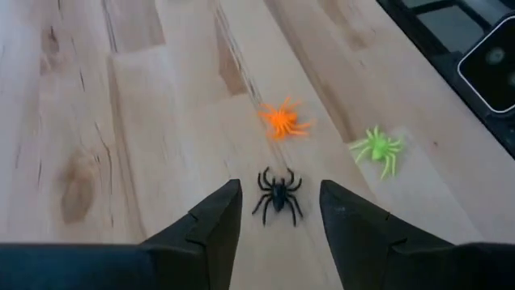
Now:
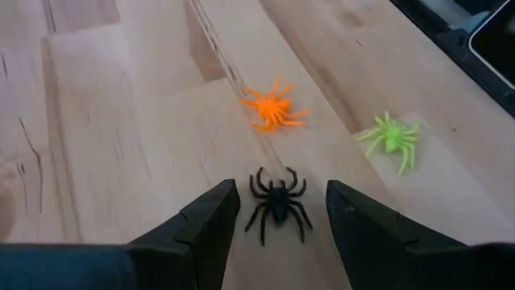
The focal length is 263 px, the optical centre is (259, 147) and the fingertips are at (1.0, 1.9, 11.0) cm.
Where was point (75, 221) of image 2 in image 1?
[135, 202]
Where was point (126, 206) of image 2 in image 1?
[171, 193]
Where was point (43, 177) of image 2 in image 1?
[112, 167]
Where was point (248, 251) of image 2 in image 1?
[254, 230]
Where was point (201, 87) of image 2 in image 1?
[226, 100]
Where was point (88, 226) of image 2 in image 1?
[144, 206]
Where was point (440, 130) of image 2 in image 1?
[423, 143]
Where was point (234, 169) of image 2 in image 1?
[249, 168]
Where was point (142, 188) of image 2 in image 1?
[182, 180]
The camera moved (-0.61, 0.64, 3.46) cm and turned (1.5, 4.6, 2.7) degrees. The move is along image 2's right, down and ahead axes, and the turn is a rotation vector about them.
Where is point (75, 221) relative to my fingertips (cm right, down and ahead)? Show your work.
Match in image 1: (135, 202)
Lens distortion: small
With the camera's turn undone = (135, 202) rotated by (-1.5, -4.6, -2.7) degrees = (110, 218)
Shift in x = 110 - 75 = 35 px
Pixels from centre = 110 - 259 = -149 px
Depth = (focal length * move right - pixels from centre * move ahead) / shift = (263 * (-0.61) - (-149) * 3.46) / 35 = (-160.43 - (-515.54)) / 35 = 355.11 / 35 = 10.1 cm
Right of the camera = (x - centre x) * depth / focal length = (75 - 259) * 10.1 / 263 = -7.1 cm
Down from the camera = (y - centre y) * depth / focal length = (221 - 147) * 10.1 / 263 = 2.8 cm
From the fingertips = (right, down, depth) - fingertips = (-7.1, 2.8, 10.1) - (1.0, 1.9, 11.0) = (-8.1, 0.9, -0.9) cm
Between the fingers? no
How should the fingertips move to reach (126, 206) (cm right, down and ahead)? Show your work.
Match in image 1: (171, 193)
Lens distortion: small
With the camera's turn undone = (171, 193) rotated by (-1.5, -4.6, -2.7) degrees = (149, 206)
Shift in x = 149 - 126 = 23 px
Pixels from centre = 149 - 259 = -110 px
Depth = (focal length * move right - pixels from centre * move ahead) / shift = (263 * (-0.61) - (-110) * 3.46) / 23 = (-160.43 - (-380.6)) / 23 = 220.17 / 23 = 9.6 cm
Right of the camera = (x - centre x) * depth / focal length = (126 - 259) * 9.6 / 263 = -4.9 cm
Down from the camera = (y - centre y) * depth / focal length = (206 - 147) * 9.6 / 263 = 2.2 cm
From the fingertips = (right, down, depth) - fingertips = (-4.9, 2.2, 9.6) - (1.0, 1.9, 11.0) = (-5.9, 0.3, -1.4) cm
Between the fingers? no
